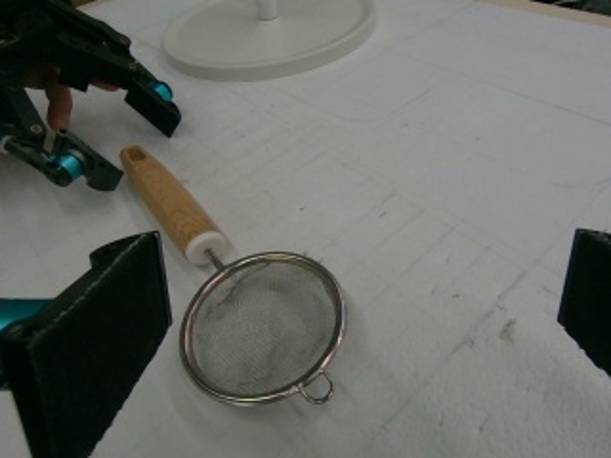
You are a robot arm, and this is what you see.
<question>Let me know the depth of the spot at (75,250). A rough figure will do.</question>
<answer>The camera is 9 in from the spot at (75,250).</answer>
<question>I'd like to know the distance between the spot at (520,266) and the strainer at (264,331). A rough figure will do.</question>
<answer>5 in or so.</answer>
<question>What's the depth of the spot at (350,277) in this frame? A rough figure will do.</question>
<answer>Close to 8 in.</answer>
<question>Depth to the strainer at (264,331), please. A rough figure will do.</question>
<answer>Estimated at 7 in.</answer>
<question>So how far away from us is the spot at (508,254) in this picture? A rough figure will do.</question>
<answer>The camera is 7 in from the spot at (508,254).</answer>
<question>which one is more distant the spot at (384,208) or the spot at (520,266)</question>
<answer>I think the spot at (384,208).</answer>
